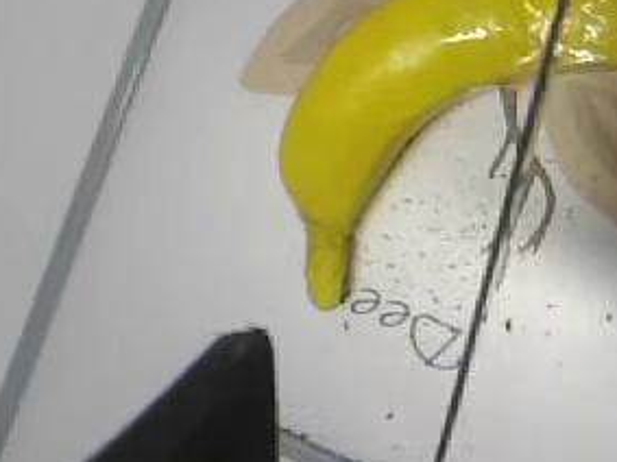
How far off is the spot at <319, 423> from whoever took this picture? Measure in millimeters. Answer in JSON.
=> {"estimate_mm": 329}
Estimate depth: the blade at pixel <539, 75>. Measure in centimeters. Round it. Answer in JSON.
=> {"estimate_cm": 27}
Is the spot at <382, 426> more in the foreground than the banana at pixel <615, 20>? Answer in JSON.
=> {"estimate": false}
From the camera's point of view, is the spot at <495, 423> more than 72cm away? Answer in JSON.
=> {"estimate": false}
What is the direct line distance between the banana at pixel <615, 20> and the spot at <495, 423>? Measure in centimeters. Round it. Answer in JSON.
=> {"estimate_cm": 12}
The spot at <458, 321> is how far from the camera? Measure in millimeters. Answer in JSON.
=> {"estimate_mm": 311}
